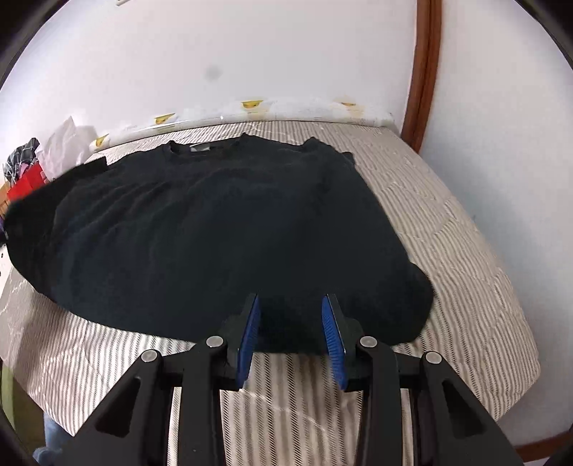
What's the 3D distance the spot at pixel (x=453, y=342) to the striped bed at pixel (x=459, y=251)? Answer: 12 cm.
